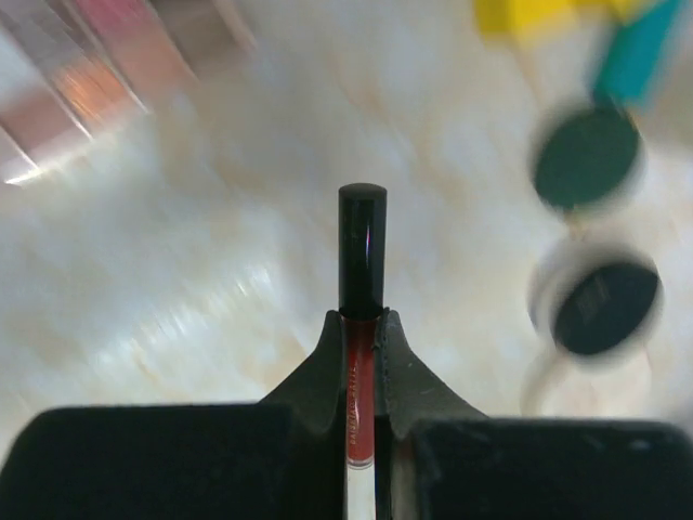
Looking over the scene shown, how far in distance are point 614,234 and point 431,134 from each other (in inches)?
5.07

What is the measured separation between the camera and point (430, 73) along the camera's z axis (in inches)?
7.22

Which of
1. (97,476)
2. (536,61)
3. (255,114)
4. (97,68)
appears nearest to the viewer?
(97,476)

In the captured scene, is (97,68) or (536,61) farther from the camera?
(536,61)

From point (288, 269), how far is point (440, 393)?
127 millimetres

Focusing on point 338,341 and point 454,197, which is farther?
point 454,197

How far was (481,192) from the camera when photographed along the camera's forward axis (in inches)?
8.37

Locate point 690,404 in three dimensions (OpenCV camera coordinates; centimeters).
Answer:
(26.2, 11.0, 34.2)

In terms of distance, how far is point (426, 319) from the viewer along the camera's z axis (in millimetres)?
232

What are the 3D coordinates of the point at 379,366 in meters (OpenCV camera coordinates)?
(0.007, 0.022, 0.096)

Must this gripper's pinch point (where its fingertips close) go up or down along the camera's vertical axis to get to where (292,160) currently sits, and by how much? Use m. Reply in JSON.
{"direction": "up", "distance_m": 0.058}

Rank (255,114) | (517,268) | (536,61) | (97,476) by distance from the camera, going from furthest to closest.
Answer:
(517,268) > (536,61) > (255,114) > (97,476)

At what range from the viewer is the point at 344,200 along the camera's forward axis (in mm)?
117

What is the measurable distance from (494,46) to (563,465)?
0.191 metres

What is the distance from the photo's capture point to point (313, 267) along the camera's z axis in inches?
7.99

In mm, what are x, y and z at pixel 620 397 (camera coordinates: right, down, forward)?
(175, 87, 288)

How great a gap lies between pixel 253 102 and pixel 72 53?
0.185 feet

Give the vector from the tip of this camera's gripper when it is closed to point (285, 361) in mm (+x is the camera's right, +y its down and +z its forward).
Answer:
(-34, 28, 69)

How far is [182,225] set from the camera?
18.0cm

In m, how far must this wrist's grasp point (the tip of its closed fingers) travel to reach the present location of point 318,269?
0.060

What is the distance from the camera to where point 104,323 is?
18.6cm

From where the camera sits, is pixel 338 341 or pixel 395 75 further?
pixel 395 75

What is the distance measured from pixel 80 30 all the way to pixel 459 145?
0.142m

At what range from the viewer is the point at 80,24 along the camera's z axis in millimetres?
140

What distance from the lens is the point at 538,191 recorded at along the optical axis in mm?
217

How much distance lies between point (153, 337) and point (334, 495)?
0.514ft

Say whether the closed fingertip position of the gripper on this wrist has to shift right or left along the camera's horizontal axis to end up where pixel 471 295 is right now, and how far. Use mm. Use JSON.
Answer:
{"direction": "right", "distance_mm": 58}
